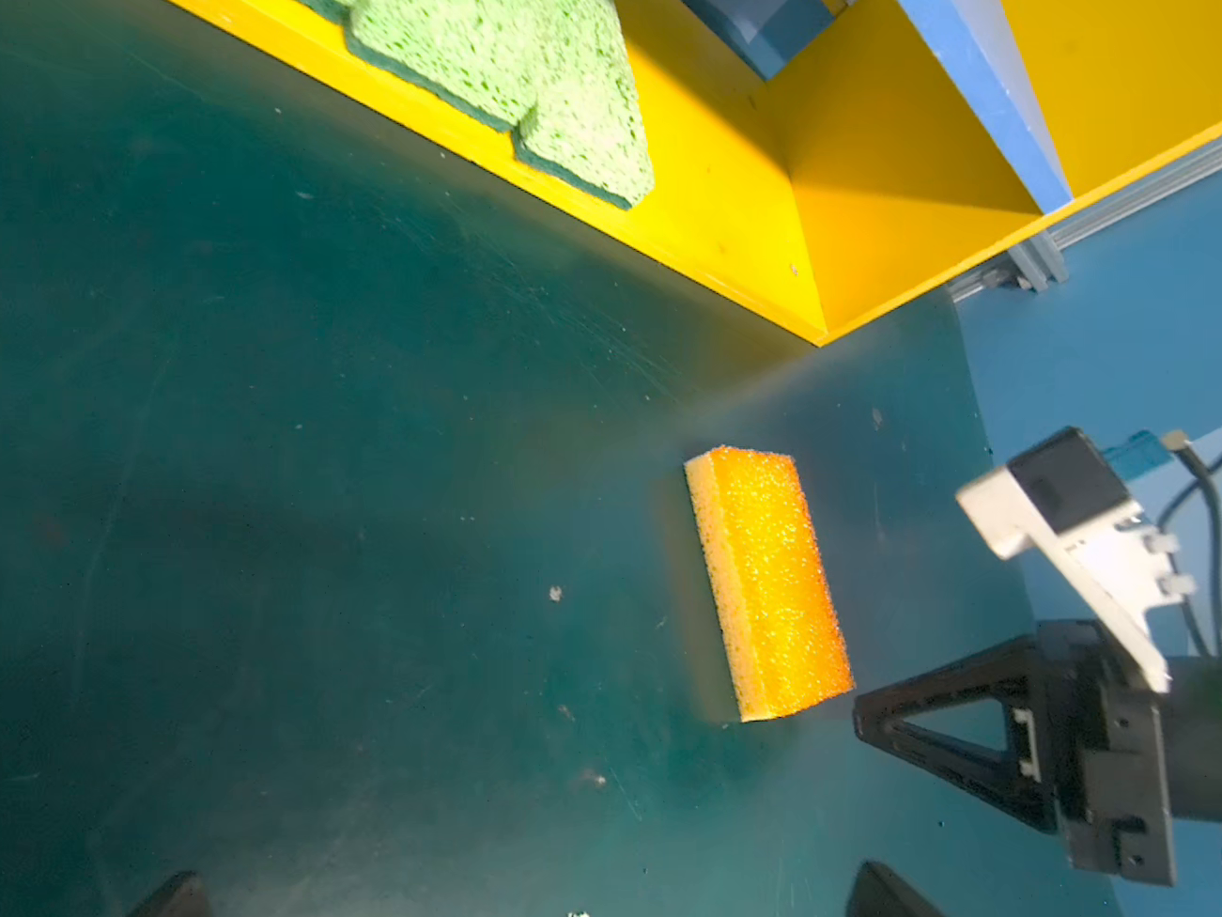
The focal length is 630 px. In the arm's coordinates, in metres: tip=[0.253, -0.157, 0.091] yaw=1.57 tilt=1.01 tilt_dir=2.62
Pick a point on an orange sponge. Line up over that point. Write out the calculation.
Orange sponge: at (778, 618)
Where the gripper would land: (310, 856)
Error right in the image ≈ 0.189 m
Error up in the image ≈ 0.076 m
Image right, in the arm's axes = (cos(yaw), sin(yaw)) = (cos(1.57), sin(1.57)) = (0.001, 1.000)
Image up, in the arm's axes = (-sin(yaw), cos(yaw)) = (-1.000, 0.001)
Move = error right × image right + error up × image up = 0.189 × (0.001, 1.000) + 0.076 × (-1.000, 0.001) = (-0.076, 0.189) m
Goal = tip + move = (0.253, -0.157) + (-0.076, 0.189) = (0.177, 0.032) m
Distance to move = √((-0.076)² + 0.189²) = 0.204 m
Lined up already (within 0.02 m)? 0.204 ≥ 0.02, so no
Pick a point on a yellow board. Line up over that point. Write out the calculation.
Yellow board: at (715, 223)
Where the gripper would land: (310, 856)
Error right in the image ≈ 0.191 m
Error up in the image ≈ 0.289 m
Image right, in the arm's axes = (cos(yaw), sin(yaw)) = (cos(1.57), sin(1.57)) = (0.001, 1.000)
Image up, in the arm's axes = (-sin(yaw), cos(yaw)) = (-1.000, 0.001)
Move = error right × image right + error up × image up = 0.191 × (0.001, 1.000) + 0.289 × (-1.000, 0.001) = (-0.289, 0.191) m
Goal = tip + move = (0.253, -0.157) + (-0.289, 0.191) = (-0.036, 0.034) m
Distance to move = √((-0.289)² + 0.191²) = 0.346 m
Lined up already (within 0.02 m)? 0.346 ≥ 0.02, so no
